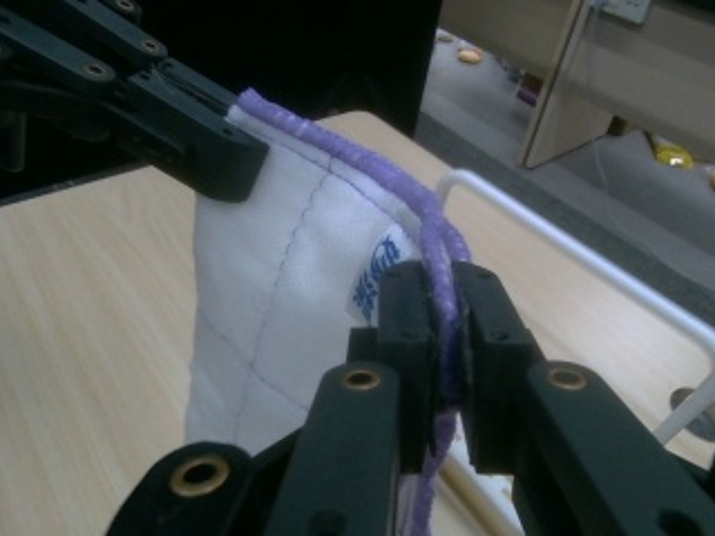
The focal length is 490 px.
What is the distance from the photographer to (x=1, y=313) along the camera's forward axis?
1.321 ft

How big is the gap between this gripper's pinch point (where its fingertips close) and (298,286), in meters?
0.039

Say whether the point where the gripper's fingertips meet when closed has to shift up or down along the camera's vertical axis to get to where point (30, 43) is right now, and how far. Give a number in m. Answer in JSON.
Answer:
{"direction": "up", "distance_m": 0.065}

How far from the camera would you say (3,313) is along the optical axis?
40.3cm

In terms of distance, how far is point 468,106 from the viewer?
2.130m

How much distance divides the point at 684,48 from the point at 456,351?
1.572 m

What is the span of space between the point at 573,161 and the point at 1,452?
6.397 ft

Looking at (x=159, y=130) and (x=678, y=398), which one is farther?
(x=678, y=398)

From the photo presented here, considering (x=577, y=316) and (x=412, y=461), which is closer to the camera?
(x=412, y=461)

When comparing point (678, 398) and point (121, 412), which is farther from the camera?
point (678, 398)

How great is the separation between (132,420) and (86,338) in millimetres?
89

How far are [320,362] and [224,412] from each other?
0.215ft

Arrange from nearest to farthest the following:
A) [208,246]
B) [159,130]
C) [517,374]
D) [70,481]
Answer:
1. [517,374]
2. [159,130]
3. [208,246]
4. [70,481]

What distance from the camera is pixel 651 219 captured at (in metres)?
1.628

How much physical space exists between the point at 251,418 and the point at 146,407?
0.217 metres

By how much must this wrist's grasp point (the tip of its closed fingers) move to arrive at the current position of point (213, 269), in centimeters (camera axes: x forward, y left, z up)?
(5.1, 6.3, 0.6)

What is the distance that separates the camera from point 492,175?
68.61 inches

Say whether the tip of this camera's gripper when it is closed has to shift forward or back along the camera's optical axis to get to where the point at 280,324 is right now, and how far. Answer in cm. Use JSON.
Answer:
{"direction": "forward", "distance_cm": 3.2}

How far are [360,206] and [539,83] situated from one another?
2.277 m

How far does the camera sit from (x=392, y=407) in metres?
0.062

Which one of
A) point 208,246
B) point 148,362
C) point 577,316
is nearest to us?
point 208,246

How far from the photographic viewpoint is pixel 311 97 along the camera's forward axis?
59.17 inches

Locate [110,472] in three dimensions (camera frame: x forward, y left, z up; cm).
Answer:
(32.0, 15.8, -13.1)

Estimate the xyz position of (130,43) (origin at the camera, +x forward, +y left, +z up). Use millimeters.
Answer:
(156, 71, 71)

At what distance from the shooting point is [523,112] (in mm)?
2124

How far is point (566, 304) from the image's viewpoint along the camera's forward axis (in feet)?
1.489

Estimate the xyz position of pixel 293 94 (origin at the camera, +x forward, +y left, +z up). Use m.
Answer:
(1.451, 0.186, 0.513)
